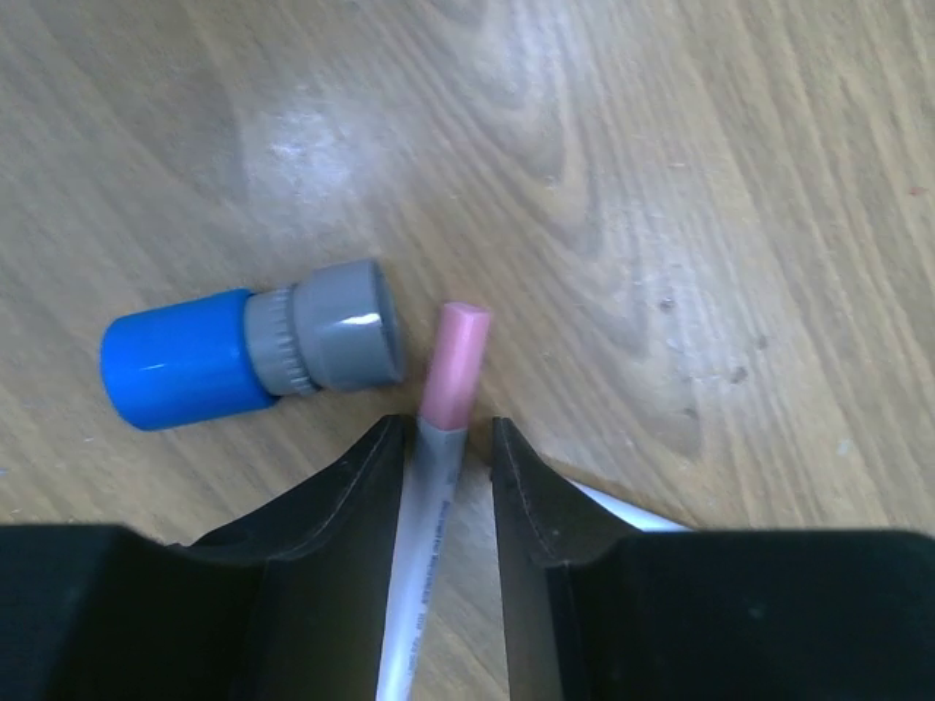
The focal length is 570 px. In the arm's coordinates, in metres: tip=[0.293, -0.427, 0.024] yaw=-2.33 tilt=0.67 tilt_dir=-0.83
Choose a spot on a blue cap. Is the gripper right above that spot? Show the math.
Blue cap: at (249, 351)
Spot straight below the gripper: (446, 429)
Error right in the image: about -0.042 m
Error up in the image: about 0.025 m
Image right, in the arm's axes = (cos(yaw), sin(yaw)) = (cos(-2.33), sin(-2.33)) = (-0.688, -0.725)
Image up, in the arm's axes = (-sin(yaw), cos(yaw)) = (0.725, -0.688)
Move = error right * image right + error up * image up = -0.042 * (-0.688, -0.725) + 0.025 * (0.725, -0.688) = (0.047, 0.013) m
Target = tip + move = (0.293, -0.427) + (0.047, 0.013) = (0.340, -0.414) m
Length of the move = sqrt(0.047^2 + 0.013^2) = 0.049 m
Lined up (within 0.02 m)? 0.049 >= 0.02, so no
